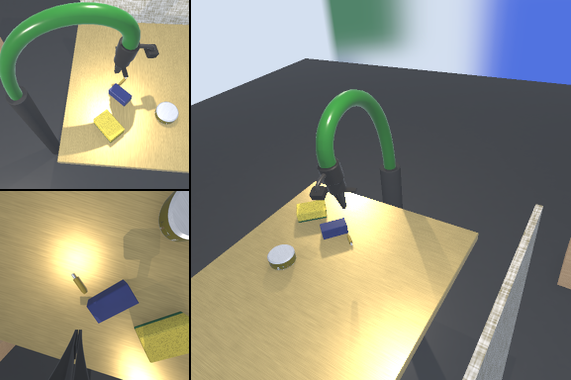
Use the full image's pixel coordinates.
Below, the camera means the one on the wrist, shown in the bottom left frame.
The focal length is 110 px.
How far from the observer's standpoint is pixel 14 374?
5.368 feet

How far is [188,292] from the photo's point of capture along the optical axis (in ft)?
0.761

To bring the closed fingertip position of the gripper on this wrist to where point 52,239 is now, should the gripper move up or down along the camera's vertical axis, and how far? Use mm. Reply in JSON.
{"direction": "up", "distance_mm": 157}

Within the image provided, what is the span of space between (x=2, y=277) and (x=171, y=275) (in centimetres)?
36.9

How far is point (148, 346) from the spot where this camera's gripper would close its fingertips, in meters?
0.168

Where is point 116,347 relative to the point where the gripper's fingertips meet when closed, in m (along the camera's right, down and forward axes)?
(0.076, 0.094, 0.139)

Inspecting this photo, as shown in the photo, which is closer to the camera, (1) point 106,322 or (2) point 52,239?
(2) point 52,239

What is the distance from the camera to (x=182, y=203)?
0.530 feet

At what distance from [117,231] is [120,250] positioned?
0.034 m

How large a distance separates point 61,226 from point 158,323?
28.2 centimetres

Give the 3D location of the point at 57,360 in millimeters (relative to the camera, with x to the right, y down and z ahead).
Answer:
(-537, 1076, 1513)

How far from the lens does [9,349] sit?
118.6 cm

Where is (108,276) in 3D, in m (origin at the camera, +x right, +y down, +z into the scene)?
(0.028, -0.020, 0.228)

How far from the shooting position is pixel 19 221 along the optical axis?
0.670ft

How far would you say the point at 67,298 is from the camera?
0.805 feet

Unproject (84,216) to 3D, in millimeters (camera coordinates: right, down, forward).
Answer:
(-20, -129, 200)

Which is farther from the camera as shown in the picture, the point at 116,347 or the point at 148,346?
the point at 116,347

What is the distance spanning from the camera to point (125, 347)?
0.900ft

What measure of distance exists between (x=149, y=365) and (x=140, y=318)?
143 millimetres

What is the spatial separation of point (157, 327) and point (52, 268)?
0.824ft

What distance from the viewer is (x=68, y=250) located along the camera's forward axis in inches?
8.52

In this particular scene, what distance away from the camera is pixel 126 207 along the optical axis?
195 millimetres

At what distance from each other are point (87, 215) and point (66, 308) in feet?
0.661
